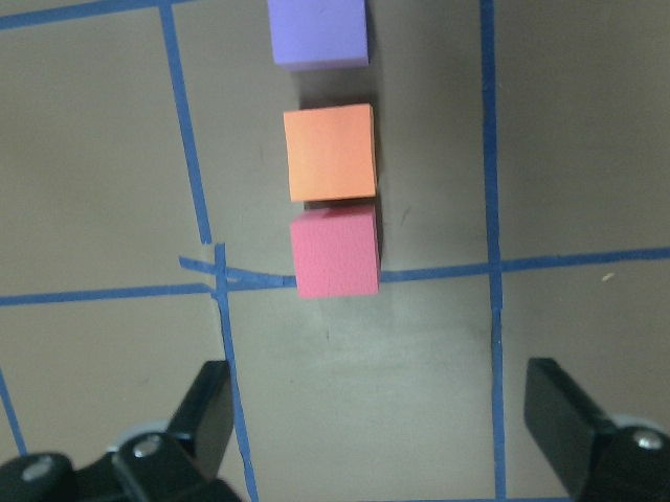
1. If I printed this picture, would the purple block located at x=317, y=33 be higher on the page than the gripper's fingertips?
yes
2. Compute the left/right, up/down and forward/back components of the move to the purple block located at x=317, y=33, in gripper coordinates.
left: 1.3 inches; up: 5.5 inches; forward: 7.1 inches
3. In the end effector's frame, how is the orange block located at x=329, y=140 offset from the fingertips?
left: 1.0 inches; up: 2.9 inches; forward: 7.5 inches
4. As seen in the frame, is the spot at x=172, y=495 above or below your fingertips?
below
